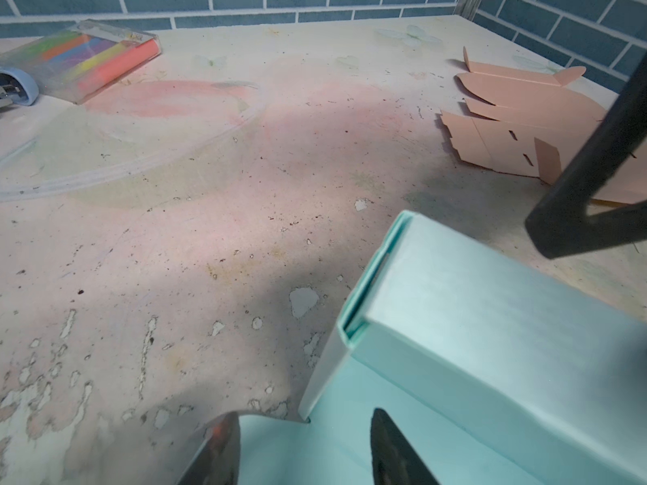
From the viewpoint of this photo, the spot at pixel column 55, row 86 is 26.5 cm away.
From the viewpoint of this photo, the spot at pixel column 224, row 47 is 40.2 cm away.
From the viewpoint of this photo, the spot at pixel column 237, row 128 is 28.5 cm away.
